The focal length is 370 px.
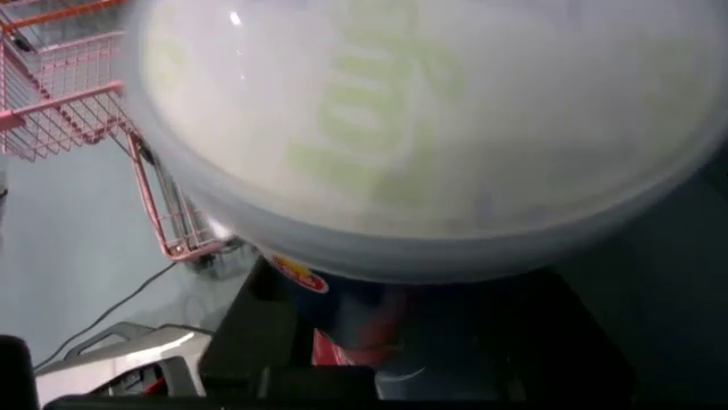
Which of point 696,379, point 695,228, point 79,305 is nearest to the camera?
point 696,379

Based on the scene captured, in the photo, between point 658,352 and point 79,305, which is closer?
point 658,352

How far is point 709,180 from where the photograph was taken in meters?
0.276

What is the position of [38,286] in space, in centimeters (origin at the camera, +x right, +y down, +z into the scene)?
(-102.3, 24.7, 117.4)

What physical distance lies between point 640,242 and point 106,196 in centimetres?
152.8

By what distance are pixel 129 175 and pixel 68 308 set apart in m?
0.472

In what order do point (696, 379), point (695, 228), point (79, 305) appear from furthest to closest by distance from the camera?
1. point (79, 305)
2. point (695, 228)
3. point (696, 379)

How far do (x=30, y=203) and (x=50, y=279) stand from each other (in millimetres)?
341

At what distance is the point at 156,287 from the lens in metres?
1.138

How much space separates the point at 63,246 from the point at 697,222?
157.1 centimetres

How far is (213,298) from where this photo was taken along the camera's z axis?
1098 mm

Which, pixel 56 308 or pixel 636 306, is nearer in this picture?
pixel 636 306

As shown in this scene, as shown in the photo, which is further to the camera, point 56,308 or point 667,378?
point 56,308

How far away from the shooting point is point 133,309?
110.8 centimetres

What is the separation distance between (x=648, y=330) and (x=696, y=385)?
0.107 ft

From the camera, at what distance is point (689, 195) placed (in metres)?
0.271

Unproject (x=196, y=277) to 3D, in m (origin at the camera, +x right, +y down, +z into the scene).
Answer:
(-0.502, 0.209, 1.120)

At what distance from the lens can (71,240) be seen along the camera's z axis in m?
1.243

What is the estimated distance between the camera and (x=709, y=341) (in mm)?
224

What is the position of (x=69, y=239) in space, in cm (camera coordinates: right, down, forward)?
(-98.0, 10.7, 124.5)

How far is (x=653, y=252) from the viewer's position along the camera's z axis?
9.85 inches

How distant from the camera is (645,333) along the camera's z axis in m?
0.226

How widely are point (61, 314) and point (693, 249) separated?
1.454 meters
